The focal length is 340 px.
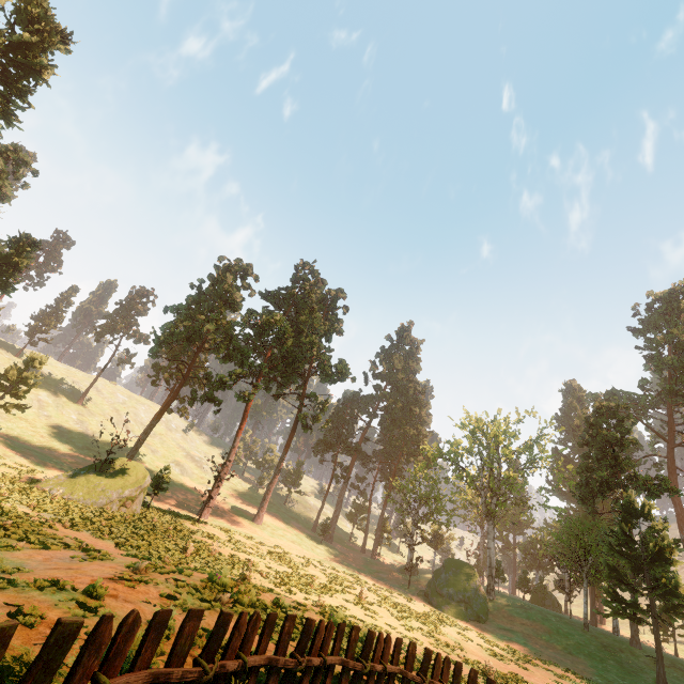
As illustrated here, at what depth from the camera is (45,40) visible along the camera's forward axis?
28.3m

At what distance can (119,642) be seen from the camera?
3768mm

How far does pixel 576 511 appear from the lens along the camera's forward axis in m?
58.0

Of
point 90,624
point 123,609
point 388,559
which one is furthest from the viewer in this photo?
point 388,559

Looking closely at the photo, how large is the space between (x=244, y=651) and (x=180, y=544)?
760 inches

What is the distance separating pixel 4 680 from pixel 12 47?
4258 cm

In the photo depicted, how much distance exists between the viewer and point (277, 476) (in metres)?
46.5

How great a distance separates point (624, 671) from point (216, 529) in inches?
1425

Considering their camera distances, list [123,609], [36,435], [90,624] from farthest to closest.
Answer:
[36,435], [123,609], [90,624]

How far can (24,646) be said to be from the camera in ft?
14.4

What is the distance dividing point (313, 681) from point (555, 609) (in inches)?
2276

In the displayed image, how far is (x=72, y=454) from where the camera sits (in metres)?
42.0

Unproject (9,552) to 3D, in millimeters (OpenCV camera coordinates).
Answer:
(-9164, 5781, 9414)

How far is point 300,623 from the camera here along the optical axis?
34.6ft

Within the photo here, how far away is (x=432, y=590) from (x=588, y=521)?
25.1 meters

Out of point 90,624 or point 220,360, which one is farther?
point 220,360

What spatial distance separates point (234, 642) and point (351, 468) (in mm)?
57725

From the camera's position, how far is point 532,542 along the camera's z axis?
185 feet

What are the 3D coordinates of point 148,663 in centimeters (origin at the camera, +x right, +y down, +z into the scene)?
(-233, 386, 411)

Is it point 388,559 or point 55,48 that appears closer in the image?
point 55,48

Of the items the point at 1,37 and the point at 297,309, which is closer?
the point at 1,37

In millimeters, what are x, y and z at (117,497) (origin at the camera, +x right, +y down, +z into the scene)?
(-16003, 11062, 24328)

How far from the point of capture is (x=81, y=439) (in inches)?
1918
